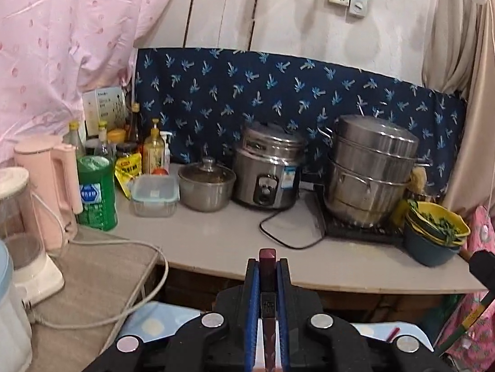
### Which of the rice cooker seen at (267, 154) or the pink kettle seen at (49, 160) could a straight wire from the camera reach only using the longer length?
The rice cooker

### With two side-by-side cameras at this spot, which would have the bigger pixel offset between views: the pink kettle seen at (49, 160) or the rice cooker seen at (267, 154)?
The pink kettle

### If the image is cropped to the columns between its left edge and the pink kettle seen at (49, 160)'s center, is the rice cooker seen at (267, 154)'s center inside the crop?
No

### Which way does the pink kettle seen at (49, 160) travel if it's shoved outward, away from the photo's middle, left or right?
Left

